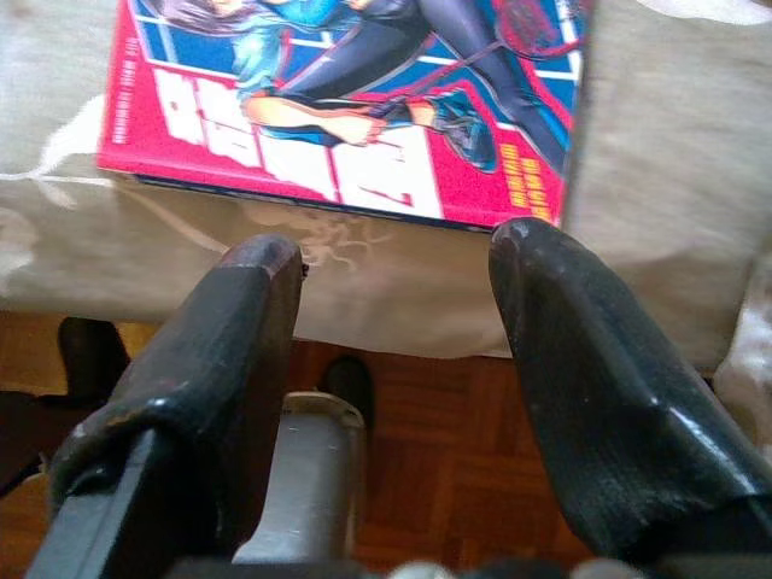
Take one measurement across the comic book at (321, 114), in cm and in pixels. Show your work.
Actual size ≈ 21.5 cm
Opposite edges: (106, 114), (572, 114)
Size in pixels = 572 − 106 = 466 px
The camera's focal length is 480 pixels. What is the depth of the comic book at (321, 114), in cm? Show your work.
Distance = focal length × actual size ÷ size in pixels = 480 × 21.5 ÷ 466 = 22.1 cm
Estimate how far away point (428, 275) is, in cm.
24.3
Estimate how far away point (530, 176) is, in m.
0.221
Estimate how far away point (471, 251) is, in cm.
23.5
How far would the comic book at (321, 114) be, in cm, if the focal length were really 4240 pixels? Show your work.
Distance = focal length × actual size ÷ size in pixels = 4240 × 21.5 ÷ 466 = 195.6 cm
